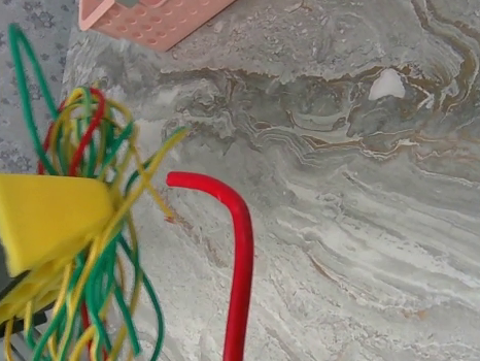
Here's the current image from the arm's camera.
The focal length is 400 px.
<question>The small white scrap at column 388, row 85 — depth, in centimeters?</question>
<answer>22.7 centimetres</answer>
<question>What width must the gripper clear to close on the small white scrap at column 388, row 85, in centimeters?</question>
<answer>1.7 centimetres</answer>
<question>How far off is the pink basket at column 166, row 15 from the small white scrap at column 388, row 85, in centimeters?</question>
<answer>20.7 centimetres</answer>
